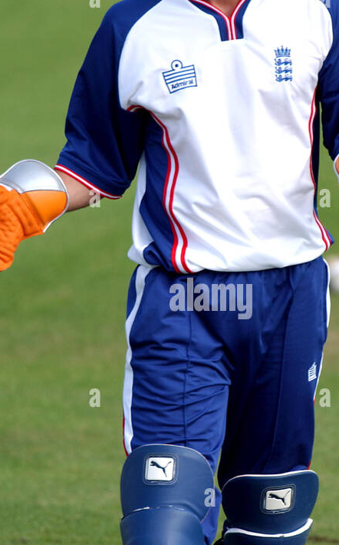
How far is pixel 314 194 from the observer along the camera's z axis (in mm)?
3737

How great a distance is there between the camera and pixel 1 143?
51.3ft

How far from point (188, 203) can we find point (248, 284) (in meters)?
0.24

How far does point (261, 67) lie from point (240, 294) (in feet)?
1.82

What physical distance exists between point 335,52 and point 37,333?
768 cm

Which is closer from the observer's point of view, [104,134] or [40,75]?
[104,134]

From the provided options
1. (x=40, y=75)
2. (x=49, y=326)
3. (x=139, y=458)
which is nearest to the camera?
(x=139, y=458)

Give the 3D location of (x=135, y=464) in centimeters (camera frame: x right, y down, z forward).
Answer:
(-8, 45, 345)

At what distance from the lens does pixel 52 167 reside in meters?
3.84

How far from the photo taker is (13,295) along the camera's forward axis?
12.1 metres

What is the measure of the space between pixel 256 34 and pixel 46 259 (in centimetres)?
935

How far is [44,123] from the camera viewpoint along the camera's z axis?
16.1 meters

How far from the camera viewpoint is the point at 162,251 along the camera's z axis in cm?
355

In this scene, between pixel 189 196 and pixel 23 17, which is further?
pixel 23 17

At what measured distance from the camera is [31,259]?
12.9m

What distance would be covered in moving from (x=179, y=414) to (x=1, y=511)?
336 cm

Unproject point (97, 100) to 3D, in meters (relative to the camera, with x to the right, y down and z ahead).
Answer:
(-0.18, -0.43, 3.71)

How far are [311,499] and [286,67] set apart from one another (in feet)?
3.57

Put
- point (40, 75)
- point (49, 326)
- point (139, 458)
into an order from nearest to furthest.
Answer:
point (139, 458), point (49, 326), point (40, 75)

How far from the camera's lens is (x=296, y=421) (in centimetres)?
365

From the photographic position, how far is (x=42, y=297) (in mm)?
12005

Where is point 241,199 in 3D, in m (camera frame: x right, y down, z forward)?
(0.17, -0.17, 3.56)
